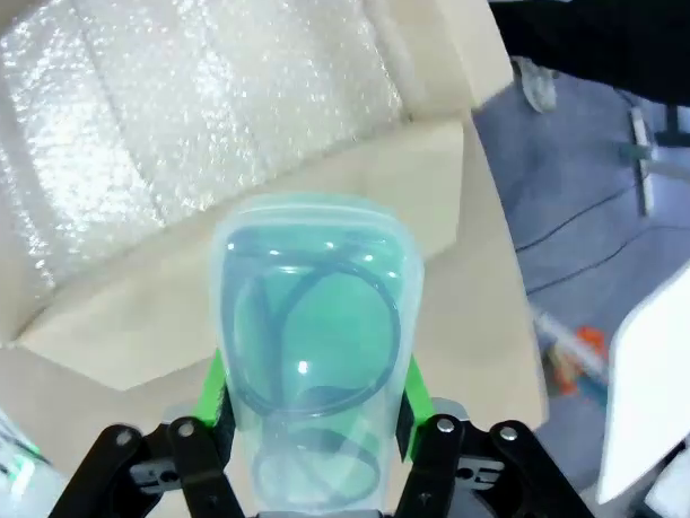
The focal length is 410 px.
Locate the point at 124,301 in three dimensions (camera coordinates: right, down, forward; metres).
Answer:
(-0.142, 0.027, 0.236)

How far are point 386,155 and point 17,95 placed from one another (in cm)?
30.9

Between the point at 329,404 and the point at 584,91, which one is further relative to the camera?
the point at 584,91

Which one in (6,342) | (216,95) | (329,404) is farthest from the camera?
(216,95)

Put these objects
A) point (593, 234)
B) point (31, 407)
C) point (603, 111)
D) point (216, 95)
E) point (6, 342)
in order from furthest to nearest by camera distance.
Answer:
point (593, 234) → point (603, 111) → point (31, 407) → point (216, 95) → point (6, 342)

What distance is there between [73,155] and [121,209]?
0.063 m

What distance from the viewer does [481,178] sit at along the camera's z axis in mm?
361

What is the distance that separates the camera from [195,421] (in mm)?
98

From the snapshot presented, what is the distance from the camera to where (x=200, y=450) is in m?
0.087

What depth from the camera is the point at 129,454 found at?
0.271 ft

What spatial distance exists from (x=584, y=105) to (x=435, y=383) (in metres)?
1.416

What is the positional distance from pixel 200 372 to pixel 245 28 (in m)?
0.309

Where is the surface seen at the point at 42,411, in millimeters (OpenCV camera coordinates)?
(-342, 170, 347)

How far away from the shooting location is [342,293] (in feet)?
0.331

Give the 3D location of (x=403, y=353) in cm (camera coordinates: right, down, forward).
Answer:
(1.6, 2.6, 11.0)

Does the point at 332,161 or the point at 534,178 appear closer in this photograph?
the point at 332,161

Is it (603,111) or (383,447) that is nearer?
(383,447)

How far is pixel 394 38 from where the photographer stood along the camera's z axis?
268mm

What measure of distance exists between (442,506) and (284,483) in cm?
7.3

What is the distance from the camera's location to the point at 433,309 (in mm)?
396

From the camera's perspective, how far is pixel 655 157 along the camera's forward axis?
1.260 meters

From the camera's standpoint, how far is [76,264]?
29.1 centimetres

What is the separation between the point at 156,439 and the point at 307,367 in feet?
0.153
